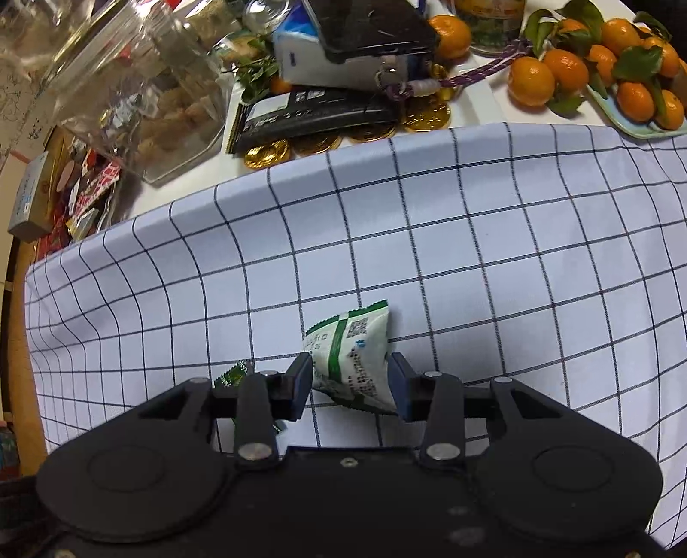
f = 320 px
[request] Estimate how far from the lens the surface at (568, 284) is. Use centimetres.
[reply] 17.5
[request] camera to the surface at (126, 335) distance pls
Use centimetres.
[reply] 25.6
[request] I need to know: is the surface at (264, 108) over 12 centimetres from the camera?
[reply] yes
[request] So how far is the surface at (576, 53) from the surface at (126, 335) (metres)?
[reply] 0.491
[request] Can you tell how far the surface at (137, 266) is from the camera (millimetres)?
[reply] 234
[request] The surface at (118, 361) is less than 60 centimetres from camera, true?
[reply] yes
